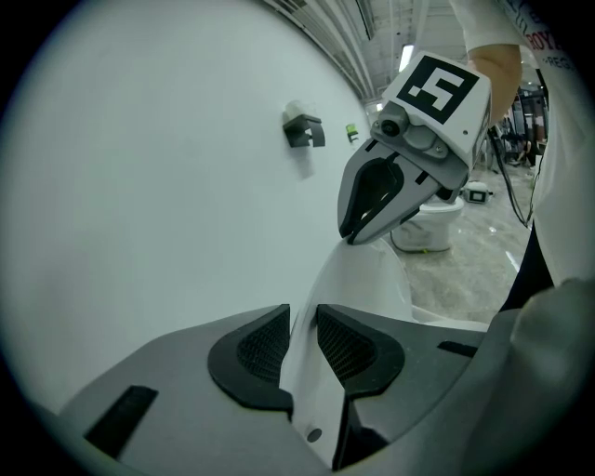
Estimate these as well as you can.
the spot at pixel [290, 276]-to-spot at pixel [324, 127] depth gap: 33 centimetres
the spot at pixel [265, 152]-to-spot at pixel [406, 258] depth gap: 61 centimetres
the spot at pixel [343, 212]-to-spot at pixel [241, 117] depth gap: 20 centimetres
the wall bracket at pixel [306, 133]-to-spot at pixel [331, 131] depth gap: 43 centimetres
